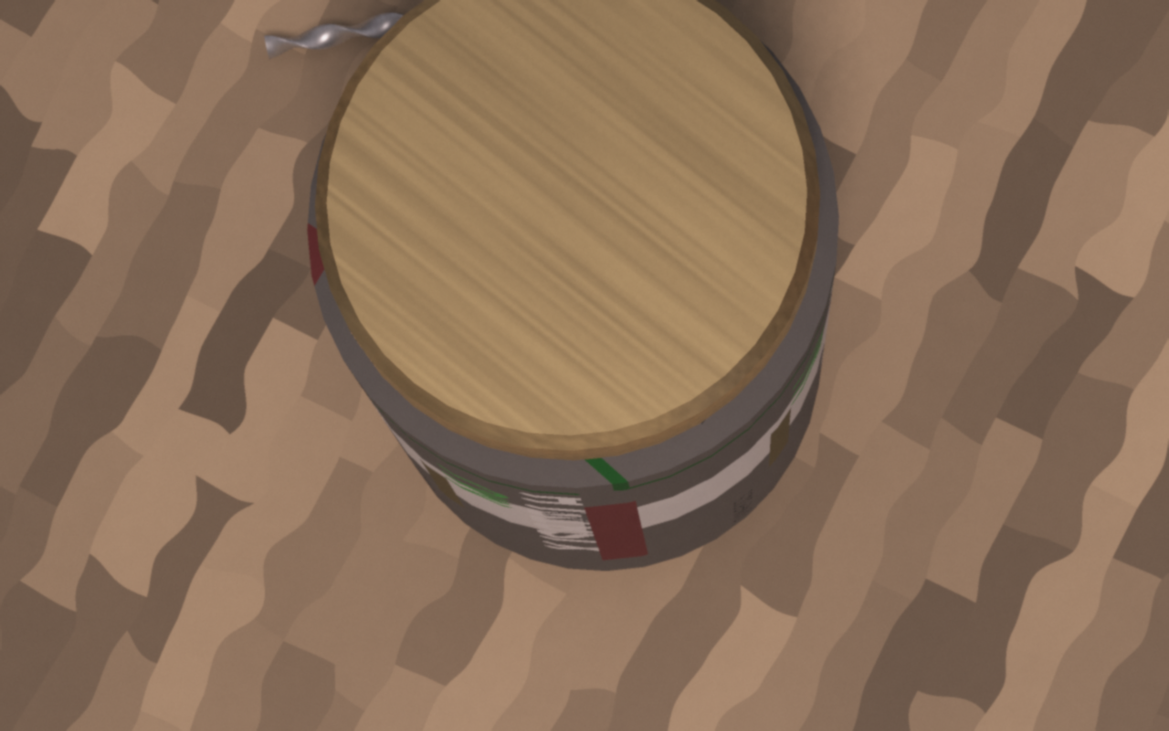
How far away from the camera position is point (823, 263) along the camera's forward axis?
555 mm

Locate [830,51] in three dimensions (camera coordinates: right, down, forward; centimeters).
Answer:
(4.7, -6.0, 69.6)

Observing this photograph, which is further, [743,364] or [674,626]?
[674,626]

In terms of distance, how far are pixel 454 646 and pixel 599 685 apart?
0.093 feet

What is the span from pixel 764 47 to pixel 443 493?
131mm

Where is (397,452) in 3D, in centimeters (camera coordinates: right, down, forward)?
(-3.5, 1.7, 68.7)

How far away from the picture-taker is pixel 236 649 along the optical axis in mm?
682

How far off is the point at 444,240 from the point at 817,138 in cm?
6.2

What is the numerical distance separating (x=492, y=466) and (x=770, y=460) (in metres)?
0.09

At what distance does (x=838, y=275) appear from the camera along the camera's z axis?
68.9 centimetres

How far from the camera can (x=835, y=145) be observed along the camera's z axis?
27.27 inches

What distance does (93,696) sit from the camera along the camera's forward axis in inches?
26.85

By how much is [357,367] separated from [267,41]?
156mm

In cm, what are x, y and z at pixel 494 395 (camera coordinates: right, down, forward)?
(-1.3, 0.4, 53.6)

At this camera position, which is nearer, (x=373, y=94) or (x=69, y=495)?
(x=373, y=94)

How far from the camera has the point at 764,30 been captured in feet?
2.29

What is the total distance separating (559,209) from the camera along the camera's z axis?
540 mm

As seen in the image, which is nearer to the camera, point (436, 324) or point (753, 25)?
point (436, 324)

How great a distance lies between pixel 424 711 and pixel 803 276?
0.568 ft

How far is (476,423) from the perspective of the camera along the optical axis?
1.757ft

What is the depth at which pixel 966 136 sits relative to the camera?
692mm
